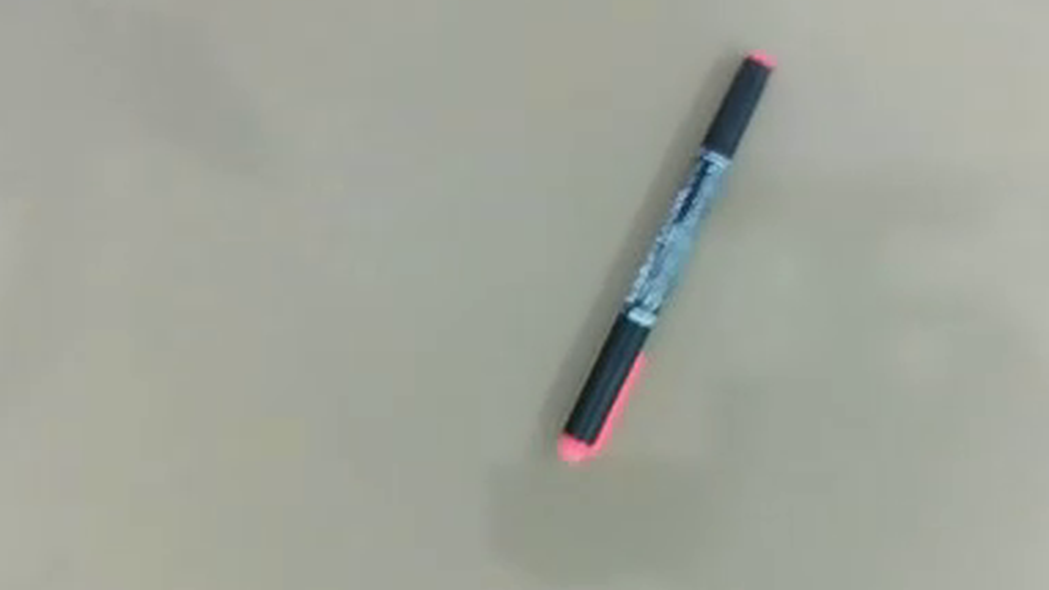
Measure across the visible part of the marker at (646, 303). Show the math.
Real size: about 13.7 cm
Edges: (571, 463), (764, 56)
Apparent size = sqrt((764 - 571)^2 + (463 - 56)^2) = 450 px
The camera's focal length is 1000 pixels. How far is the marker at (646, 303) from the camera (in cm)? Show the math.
Distance = focal length * real size / apparent size = 1000 * 13.7 / 450 = 30.4 cm
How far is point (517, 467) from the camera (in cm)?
31.7
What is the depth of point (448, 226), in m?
0.30
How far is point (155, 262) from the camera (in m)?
0.30
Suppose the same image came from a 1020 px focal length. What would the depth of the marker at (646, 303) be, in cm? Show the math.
Distance = focal length * real size / apparent size = 1020 * 13.7 / 450 = 31.1 cm
